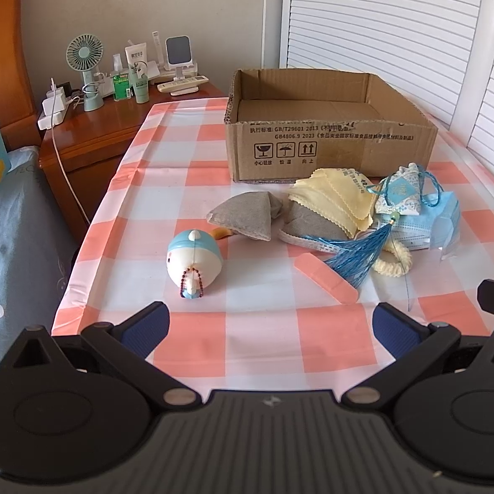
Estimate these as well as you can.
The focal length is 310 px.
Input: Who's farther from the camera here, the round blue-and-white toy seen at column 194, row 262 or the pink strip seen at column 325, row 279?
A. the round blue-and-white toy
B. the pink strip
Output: B
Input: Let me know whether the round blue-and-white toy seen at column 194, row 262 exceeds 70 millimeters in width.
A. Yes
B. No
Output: B
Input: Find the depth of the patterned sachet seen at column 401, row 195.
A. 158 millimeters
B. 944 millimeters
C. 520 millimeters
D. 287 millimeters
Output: D
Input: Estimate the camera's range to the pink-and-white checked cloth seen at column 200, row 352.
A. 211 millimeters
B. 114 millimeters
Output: A
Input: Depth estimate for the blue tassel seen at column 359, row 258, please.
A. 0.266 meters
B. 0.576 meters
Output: A
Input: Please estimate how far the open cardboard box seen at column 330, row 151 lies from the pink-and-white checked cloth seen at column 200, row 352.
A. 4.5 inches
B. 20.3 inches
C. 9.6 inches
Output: C
